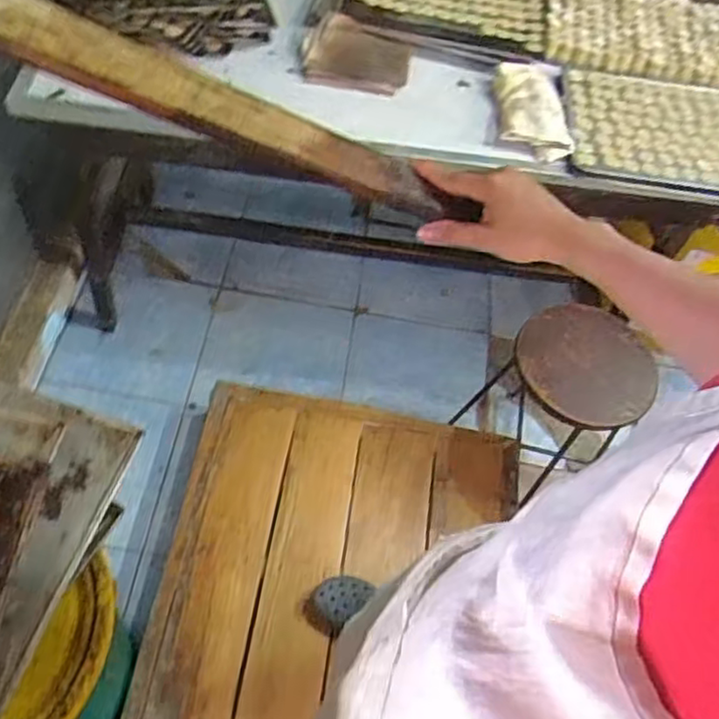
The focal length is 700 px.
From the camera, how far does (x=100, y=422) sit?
1111mm

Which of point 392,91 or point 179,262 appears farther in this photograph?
point 179,262

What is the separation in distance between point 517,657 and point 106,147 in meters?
1.501

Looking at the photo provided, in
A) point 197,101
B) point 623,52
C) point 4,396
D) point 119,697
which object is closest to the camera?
point 197,101

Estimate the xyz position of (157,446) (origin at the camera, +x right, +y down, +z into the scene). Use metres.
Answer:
(-0.511, 0.221, 1.749)

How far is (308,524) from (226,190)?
0.903m

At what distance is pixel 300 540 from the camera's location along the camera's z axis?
59.99 inches

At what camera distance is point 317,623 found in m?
1.429

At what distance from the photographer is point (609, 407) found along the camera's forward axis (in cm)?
140.2

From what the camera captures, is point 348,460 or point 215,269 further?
point 215,269

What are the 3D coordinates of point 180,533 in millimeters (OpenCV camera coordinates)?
(-383, 372, 1479)

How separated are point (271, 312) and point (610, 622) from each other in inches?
70.40

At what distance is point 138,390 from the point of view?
1817 mm

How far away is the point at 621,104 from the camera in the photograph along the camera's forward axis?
1.488 m

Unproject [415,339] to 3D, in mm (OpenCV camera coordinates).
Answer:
(162, -58, 2061)

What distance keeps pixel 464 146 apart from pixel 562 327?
410 millimetres

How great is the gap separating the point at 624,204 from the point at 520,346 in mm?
349

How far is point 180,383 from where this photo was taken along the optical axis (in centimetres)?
184.4

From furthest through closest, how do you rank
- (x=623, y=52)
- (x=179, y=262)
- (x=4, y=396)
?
(x=179, y=262) → (x=623, y=52) → (x=4, y=396)

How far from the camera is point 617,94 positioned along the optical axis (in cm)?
151.9

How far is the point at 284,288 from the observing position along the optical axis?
205.7 cm

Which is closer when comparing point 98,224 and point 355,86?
point 355,86

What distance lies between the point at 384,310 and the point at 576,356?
0.777 meters
